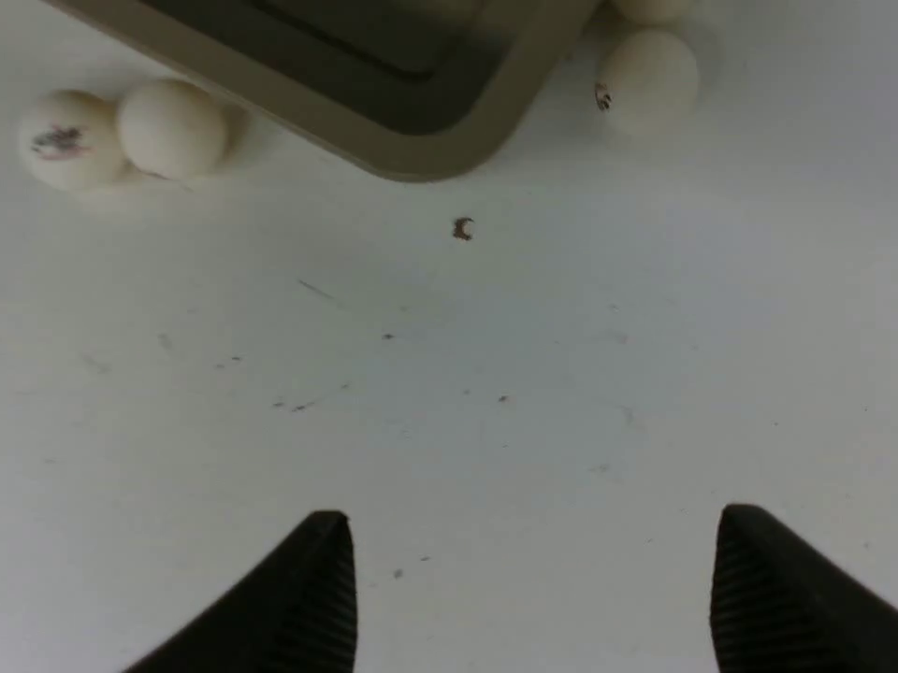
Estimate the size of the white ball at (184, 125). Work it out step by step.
True span ≈ 4.1 cm
Endpoints: (120, 141), (223, 116)
Span in pixels = √((223 − 120)² + (141 − 116)²) = 106 px
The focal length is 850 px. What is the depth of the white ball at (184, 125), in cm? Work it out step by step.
Distance from the camera = focal length × true span / span in pixels = 850 × 4.1 / 106 = 32.9 cm
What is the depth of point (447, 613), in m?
0.325
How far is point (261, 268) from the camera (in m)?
0.357
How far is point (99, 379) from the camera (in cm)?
35.2
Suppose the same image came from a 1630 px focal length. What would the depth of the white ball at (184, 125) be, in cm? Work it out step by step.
Distance from the camera = focal length × true span / span in pixels = 1630 × 4.1 / 106 = 63.0 cm
